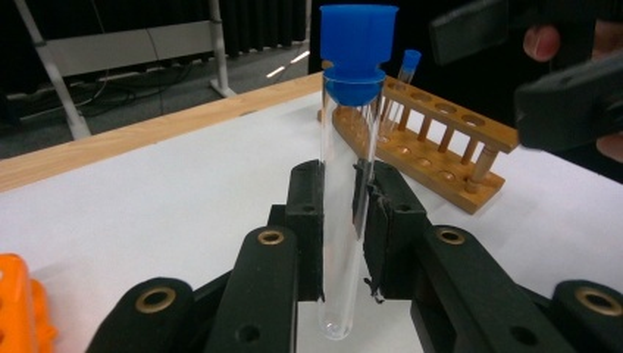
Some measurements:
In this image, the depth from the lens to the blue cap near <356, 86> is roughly 65mm.
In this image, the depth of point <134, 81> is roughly 1919mm.
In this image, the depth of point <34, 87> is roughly 1695mm.
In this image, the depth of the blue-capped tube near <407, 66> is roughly 332mm.
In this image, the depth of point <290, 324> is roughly 51mm.
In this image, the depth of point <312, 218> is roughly 74mm.
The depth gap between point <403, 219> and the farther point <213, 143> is 331mm.
